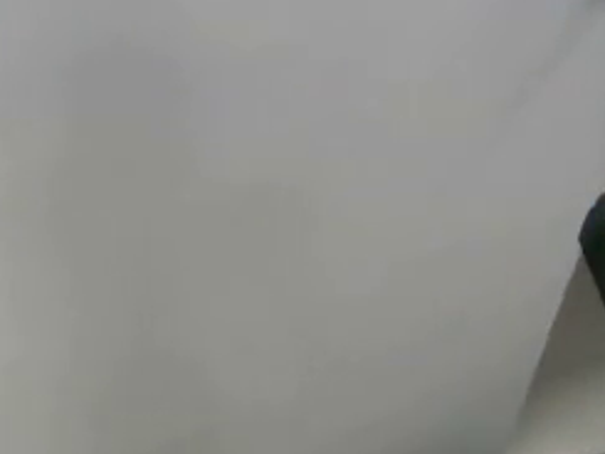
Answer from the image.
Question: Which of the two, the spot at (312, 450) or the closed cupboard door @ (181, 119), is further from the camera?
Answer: spot at (312, 450)

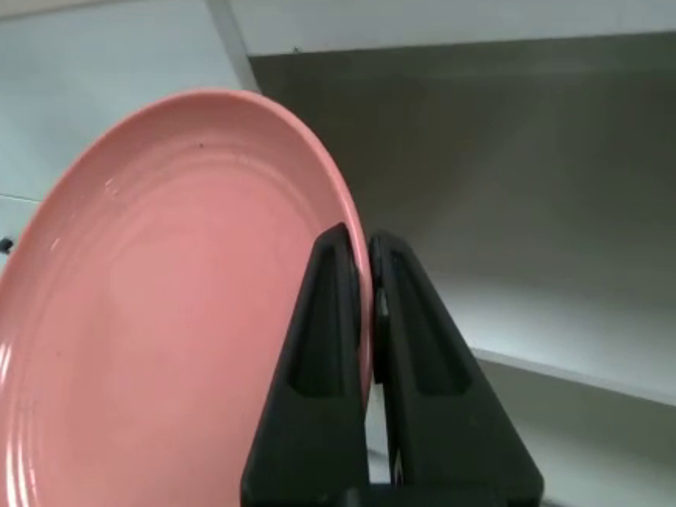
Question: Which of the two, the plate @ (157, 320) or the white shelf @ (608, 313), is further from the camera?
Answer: white shelf

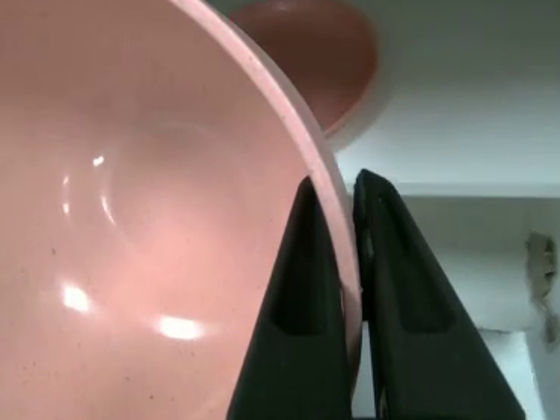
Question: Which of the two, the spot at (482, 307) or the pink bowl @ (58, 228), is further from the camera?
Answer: spot at (482, 307)

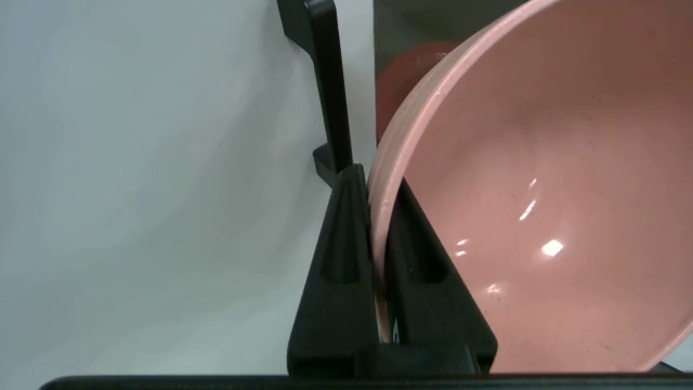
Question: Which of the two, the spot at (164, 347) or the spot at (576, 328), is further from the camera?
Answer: spot at (164, 347)

